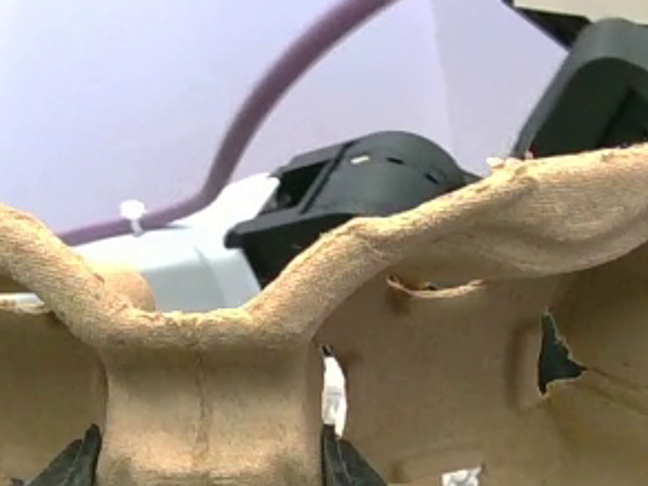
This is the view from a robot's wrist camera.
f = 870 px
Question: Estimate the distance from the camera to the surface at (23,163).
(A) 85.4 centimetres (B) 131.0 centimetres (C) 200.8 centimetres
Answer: (A) 85.4 centimetres

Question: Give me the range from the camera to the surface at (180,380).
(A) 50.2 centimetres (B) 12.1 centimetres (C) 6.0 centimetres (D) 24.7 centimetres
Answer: (B) 12.1 centimetres

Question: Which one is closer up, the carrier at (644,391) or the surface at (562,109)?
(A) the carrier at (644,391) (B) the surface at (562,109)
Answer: (A) the carrier at (644,391)

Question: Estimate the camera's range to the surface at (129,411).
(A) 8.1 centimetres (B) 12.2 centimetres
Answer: (B) 12.2 centimetres

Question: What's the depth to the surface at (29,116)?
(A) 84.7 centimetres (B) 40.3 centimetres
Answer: (A) 84.7 centimetres

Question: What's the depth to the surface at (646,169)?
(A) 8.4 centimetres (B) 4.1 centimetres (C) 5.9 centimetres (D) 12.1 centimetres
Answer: (D) 12.1 centimetres

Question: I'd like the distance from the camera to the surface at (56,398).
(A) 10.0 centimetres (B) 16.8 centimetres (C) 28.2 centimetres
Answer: (B) 16.8 centimetres

